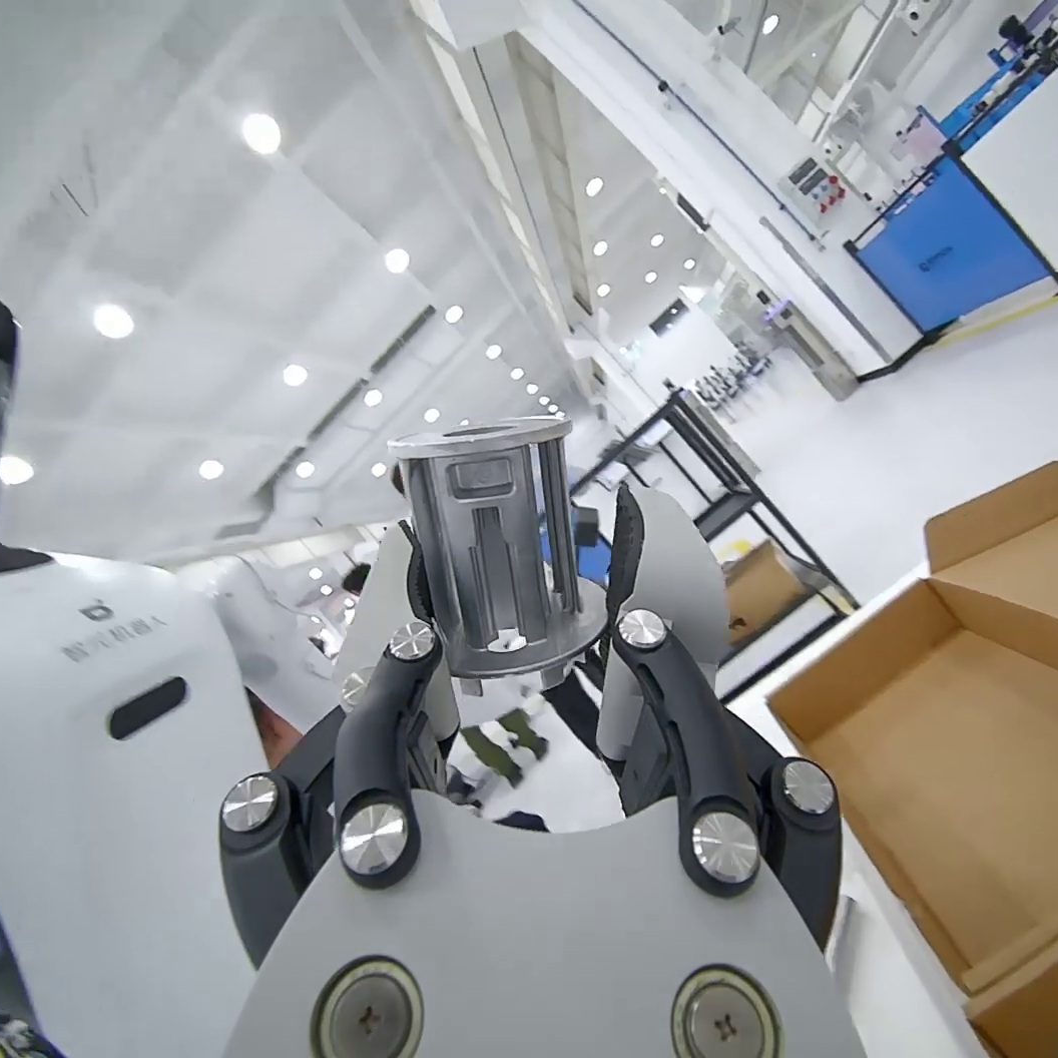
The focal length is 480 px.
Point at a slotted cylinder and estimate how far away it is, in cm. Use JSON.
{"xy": [491, 542], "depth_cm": 10.9}
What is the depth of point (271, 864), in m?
0.062
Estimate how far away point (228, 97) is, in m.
2.330
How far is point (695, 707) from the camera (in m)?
0.076
